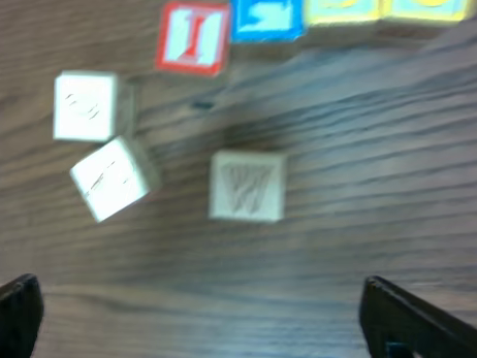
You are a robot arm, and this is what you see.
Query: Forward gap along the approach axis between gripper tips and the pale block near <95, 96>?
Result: The pale block near <95, 96>: 8.7 centimeters.
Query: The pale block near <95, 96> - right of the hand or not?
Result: no
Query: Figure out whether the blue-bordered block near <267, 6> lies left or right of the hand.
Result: The answer is right.
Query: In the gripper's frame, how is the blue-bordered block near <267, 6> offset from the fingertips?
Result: Move the gripper 2.8 centimeters right, 7.6 centimeters up and 8.3 centimeters forward.
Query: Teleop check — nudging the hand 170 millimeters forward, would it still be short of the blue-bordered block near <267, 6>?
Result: no
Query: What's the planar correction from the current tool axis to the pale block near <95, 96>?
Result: In gripper coordinates, pointing the fingers straight at the pale block near <95, 96> calls for a shift of 5.0 centimeters left and 3.7 centimeters up.
